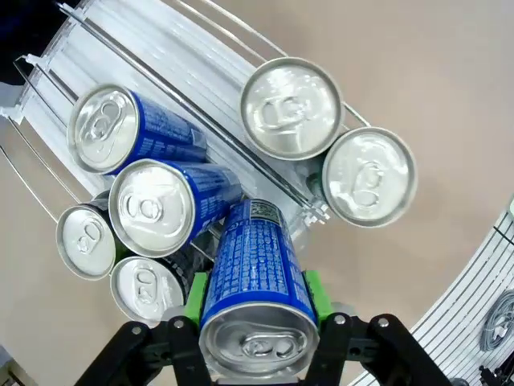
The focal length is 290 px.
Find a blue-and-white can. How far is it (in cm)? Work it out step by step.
Pixel: (165, 203)
Endpoints: (144, 159), (197, 234)
Size in the image = √((197 − 144)² + (234 − 159)²) = 92 px
Real size ≈ 4.8 cm
Depth = focal length × real size / size in the image = 290 × 4.8 / 92 = 15.1 cm
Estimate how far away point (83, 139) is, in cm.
14.1
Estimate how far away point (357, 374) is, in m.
0.315
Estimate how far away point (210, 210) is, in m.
0.166
